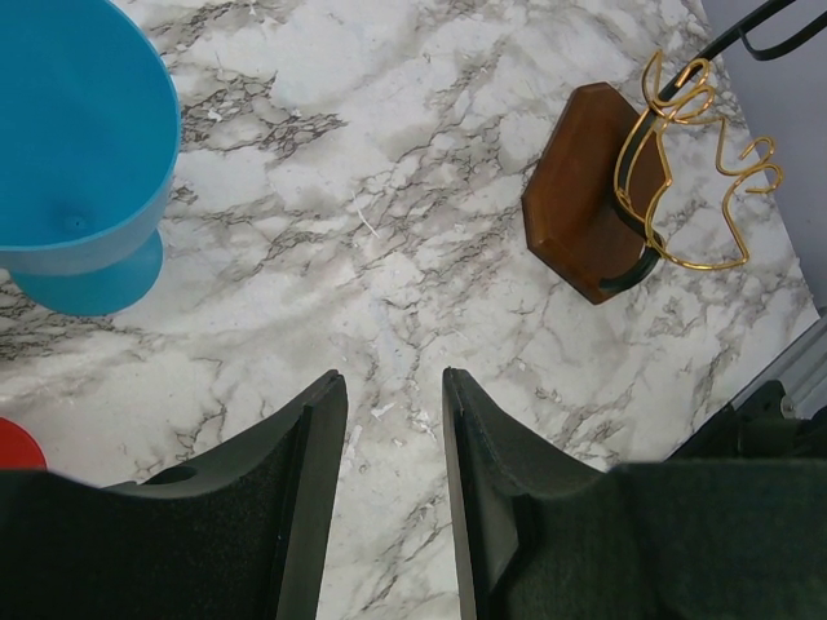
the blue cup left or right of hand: left
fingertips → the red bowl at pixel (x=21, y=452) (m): 0.224
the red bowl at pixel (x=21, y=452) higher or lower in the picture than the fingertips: lower
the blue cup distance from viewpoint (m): 0.200
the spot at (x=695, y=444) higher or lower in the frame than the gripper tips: lower
